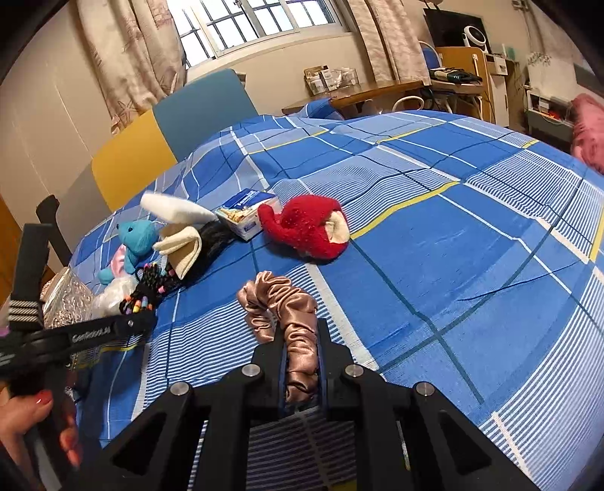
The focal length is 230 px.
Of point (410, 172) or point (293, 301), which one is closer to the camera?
point (293, 301)

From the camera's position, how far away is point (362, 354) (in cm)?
11.0

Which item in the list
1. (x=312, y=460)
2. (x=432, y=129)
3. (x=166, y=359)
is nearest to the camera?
(x=312, y=460)

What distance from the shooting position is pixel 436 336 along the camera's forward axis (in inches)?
3.90

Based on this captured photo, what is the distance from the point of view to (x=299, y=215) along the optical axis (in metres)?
0.169

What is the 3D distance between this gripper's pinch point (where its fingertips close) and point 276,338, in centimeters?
3.2

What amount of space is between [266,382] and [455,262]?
129 millimetres

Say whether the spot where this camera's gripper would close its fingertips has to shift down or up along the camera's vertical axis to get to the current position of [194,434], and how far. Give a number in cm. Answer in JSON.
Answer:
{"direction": "down", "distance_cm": 2.0}

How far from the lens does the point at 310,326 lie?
0.103 metres

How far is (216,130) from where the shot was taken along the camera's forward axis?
0.770 metres

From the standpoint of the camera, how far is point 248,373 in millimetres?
75

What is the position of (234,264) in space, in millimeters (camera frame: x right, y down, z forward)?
(-63, 0, 216)

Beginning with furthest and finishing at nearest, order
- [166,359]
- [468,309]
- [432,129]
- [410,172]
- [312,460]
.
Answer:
[432,129] → [410,172] → [166,359] → [468,309] → [312,460]

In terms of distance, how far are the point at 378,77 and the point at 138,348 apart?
1589 mm

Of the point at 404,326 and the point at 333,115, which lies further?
the point at 333,115

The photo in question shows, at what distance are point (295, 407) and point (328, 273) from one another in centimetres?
9.3

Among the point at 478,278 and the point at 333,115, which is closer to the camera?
the point at 478,278

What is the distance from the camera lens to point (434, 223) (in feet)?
0.510

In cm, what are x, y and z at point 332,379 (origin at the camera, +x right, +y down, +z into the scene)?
(1.2, 4.1, 7.6)

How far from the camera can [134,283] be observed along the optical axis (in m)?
0.221

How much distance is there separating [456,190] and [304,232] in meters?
0.149

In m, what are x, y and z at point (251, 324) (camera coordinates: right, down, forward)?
(-0.028, 0.035, 0.130)

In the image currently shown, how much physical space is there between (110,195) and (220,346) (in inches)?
39.91

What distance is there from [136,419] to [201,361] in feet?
0.335

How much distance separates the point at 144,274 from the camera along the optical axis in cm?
21.6

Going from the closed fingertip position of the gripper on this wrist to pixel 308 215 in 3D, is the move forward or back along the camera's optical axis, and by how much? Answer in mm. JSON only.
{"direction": "forward", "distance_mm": 35}

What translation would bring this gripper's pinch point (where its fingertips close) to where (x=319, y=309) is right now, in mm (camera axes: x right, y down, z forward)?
(11, -9, 14)
